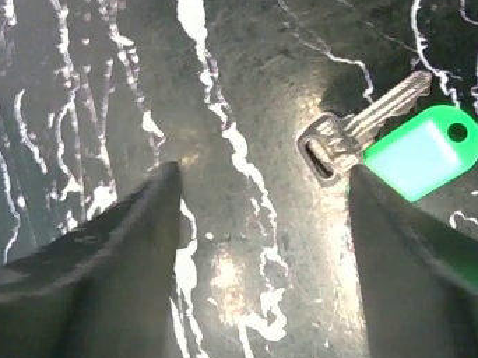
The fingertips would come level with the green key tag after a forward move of 1.8 cm.
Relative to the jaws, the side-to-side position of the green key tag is 5.3 cm right.
